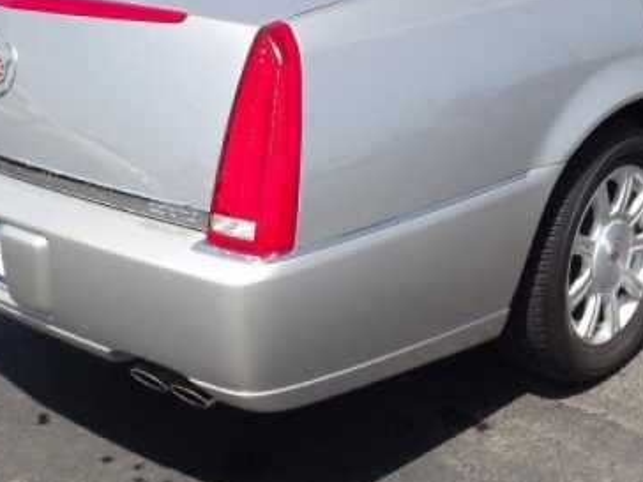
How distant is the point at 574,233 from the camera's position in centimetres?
304

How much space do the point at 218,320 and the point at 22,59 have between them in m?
0.87

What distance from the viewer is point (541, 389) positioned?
338 cm

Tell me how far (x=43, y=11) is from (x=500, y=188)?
1.18 metres

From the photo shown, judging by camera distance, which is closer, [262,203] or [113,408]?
[262,203]

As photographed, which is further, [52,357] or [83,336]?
[52,357]

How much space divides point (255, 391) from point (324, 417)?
835 mm

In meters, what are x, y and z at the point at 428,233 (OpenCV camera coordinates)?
(0.25, -0.02, 2.60)

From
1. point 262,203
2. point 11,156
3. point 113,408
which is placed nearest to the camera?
point 262,203

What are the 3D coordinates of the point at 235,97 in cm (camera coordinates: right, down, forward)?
(-18, -30, 238)

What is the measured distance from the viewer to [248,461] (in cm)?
307

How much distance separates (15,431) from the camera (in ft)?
10.7

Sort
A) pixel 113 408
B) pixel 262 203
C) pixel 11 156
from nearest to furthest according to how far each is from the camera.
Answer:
1. pixel 262 203
2. pixel 11 156
3. pixel 113 408

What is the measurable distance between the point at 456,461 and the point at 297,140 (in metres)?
1.10

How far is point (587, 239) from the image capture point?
125 inches

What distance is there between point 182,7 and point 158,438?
4.10ft

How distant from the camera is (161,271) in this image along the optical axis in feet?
8.01

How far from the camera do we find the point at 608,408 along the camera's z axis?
326 centimetres

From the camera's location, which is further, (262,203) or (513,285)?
(513,285)

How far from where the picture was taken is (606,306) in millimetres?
3338

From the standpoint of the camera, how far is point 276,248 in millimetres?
2380

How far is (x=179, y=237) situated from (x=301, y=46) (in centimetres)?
49

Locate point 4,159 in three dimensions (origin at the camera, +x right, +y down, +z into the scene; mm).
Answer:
(-779, -203, 2856)
